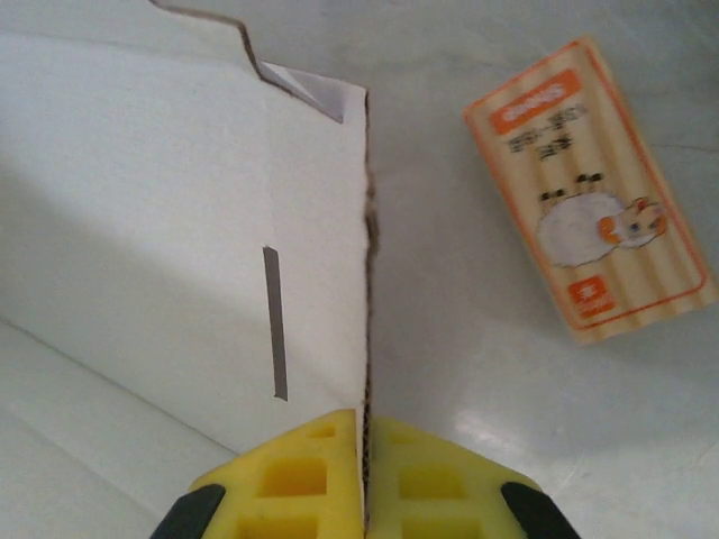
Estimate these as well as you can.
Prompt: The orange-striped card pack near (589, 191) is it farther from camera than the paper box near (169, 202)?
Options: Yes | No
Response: No

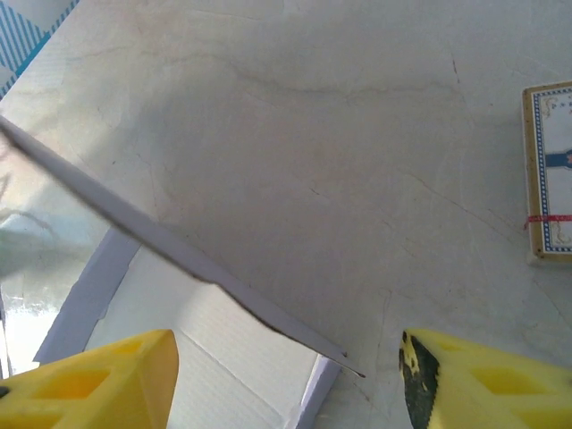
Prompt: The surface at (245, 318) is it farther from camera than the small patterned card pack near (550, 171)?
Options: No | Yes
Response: Yes

